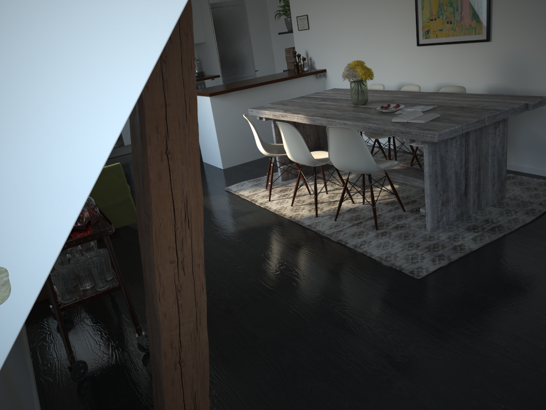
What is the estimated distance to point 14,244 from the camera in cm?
63

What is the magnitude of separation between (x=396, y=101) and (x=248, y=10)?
478cm

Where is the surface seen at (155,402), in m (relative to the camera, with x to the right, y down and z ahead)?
(-0.39, 0.65, 1.56)

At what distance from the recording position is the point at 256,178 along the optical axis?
5.20m

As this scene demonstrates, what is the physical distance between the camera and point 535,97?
10.8 ft

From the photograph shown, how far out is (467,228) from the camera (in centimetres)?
329

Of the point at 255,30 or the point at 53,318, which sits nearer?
the point at 53,318

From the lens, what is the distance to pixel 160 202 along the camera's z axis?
4.23ft

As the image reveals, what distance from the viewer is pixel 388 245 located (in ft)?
10.6

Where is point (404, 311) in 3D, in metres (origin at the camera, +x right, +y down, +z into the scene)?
(0.70, 0.56, 2.51)

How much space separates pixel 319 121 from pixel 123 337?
2.17 m

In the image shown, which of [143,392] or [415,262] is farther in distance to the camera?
[415,262]

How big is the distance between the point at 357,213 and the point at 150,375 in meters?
2.14

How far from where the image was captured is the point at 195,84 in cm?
127

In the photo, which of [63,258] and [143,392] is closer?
[143,392]

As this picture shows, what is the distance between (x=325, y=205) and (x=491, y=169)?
52.6 inches

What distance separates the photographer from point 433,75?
4.71 m

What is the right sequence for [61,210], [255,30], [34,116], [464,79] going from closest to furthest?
[34,116], [61,210], [464,79], [255,30]

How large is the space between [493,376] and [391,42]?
3.95 meters

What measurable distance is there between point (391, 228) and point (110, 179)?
237cm

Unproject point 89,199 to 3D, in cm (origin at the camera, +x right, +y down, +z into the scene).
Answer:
(-95, -3, 246)

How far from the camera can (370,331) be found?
94.0 inches

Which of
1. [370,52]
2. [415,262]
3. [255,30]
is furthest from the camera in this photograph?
[255,30]
